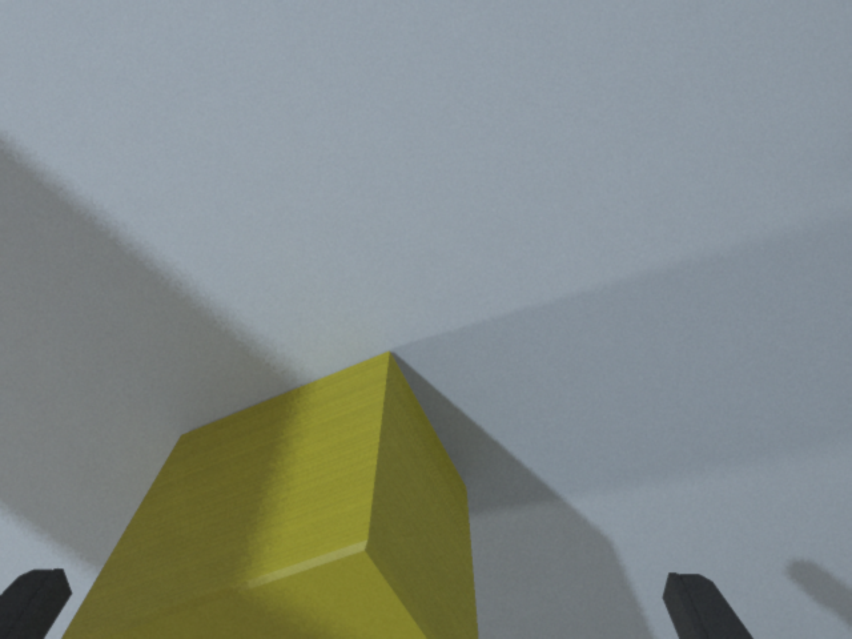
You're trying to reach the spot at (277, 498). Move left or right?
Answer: The spot at (277, 498) lies to the gripper's left.
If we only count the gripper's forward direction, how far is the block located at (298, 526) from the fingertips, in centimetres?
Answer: Looking down the gripper's axis, the fingertips are behind the block located at (298, 526) by 1.1 cm.
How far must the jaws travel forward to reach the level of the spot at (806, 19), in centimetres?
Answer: The axial distance from the jaws to the spot at (806, 19) is 6.6 cm.
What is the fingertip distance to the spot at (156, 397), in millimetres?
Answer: Right now, the spot at (156, 397) is 95 mm from the gripper tips.
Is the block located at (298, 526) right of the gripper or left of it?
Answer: Compared with the jaws, the block located at (298, 526) is off to the left.
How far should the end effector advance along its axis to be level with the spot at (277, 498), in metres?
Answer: The forward offset of the spot at (277, 498) from the gripper's fingertips along the approach axis is 0.022 m.
